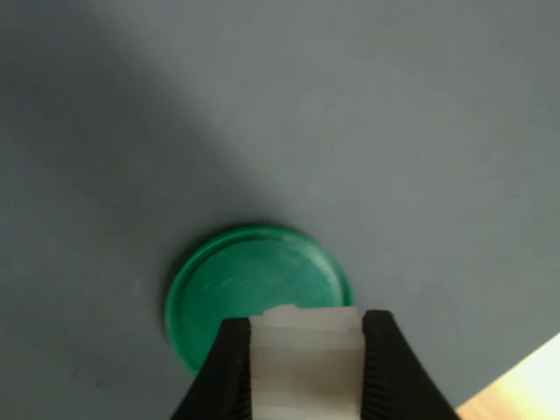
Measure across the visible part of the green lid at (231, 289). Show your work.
Physical size ≈ 7.8 cm
Edge pixels: (163, 320), (324, 249)
Apparent size = sqrt((324 - 163)^2 + (320 - 249)^2) = 176 px
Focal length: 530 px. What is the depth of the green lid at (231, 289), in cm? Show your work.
Distance = focal length * physical size / apparent size = 530 * 7.8 / 176 = 23.5 cm
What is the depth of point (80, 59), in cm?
20.3
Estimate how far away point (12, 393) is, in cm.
23.9
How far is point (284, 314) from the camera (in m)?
0.117
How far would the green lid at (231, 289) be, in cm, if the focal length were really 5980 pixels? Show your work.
Distance = focal length * physical size / apparent size = 5980 * 7.8 / 176 = 265.0 cm
